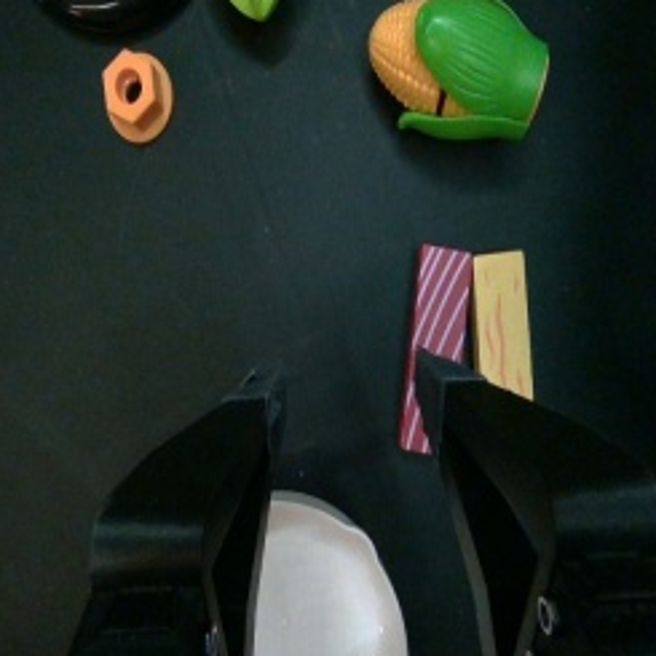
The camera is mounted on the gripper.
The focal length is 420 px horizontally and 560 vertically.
Estimate the distance that separates the white pot located at [314, 587] and pixel [651, 378]. Use mm. Somewhere around 184mm.
Looking at this photo, what's the depth of the white pot located at [314, 587], in mm? It's about 206mm away.
From this vantage point, how far off is pixel [360, 279], in mm? It's about 206mm away.
Find the distance between pixel [370, 41] and pixel [30, 574]. Use mm. My estimate is 253mm.
